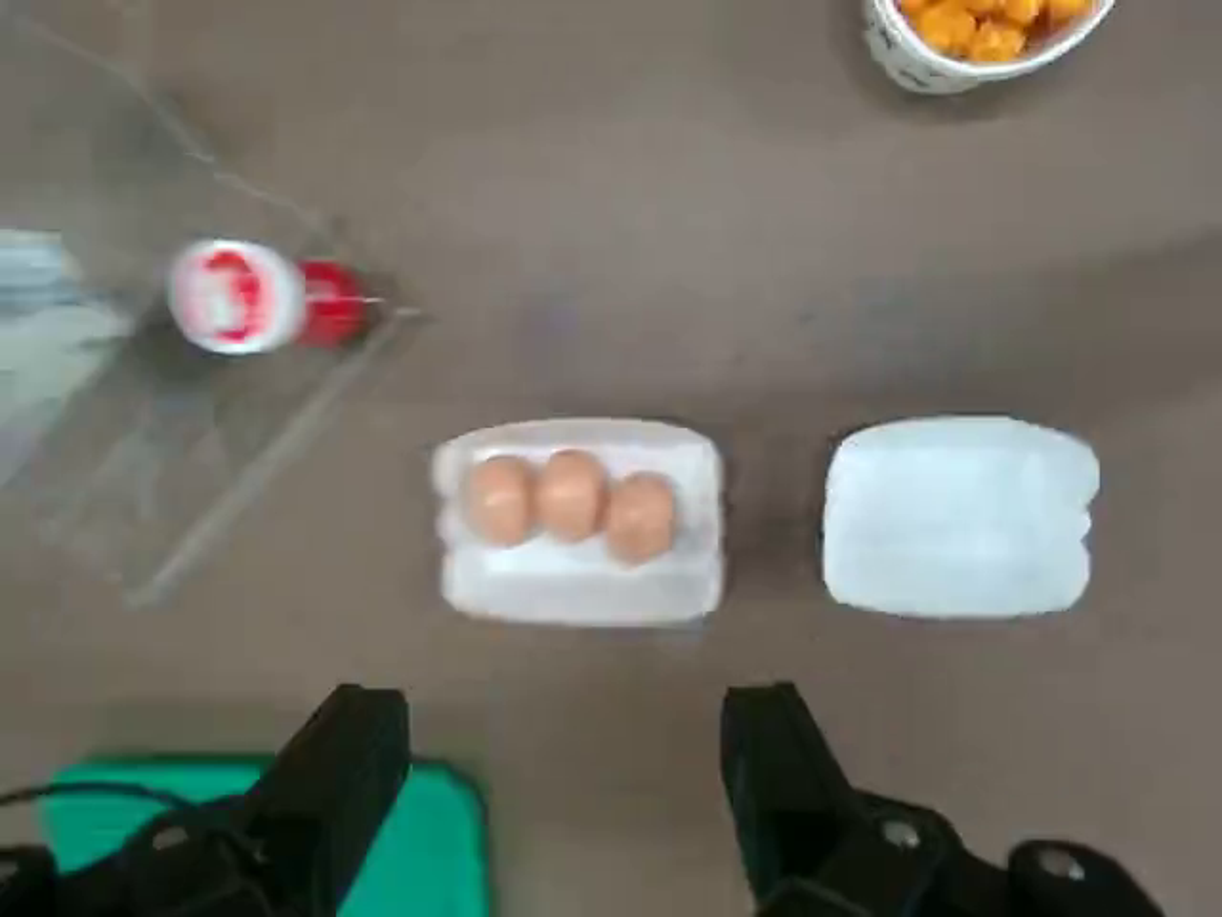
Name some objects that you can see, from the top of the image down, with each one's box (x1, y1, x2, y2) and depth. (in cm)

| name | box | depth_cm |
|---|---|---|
| white patterned bowl | [863, 0, 1115, 96] | 37.3 |
| clear plastic bag | [0, 4, 393, 604] | 51.1 |
| orange snack ball | [968, 21, 1025, 63] | 36.9 |
| white carton lid | [823, 416, 1100, 619] | 43.3 |
| white egg carton | [432, 418, 724, 627] | 48.2 |
| brown egg | [537, 449, 607, 543] | 44.9 |
| brown egg | [464, 455, 535, 546] | 45.4 |
| brown egg | [605, 472, 678, 565] | 44.1 |
| green plastic tray | [40, 758, 491, 917] | 53.4 |

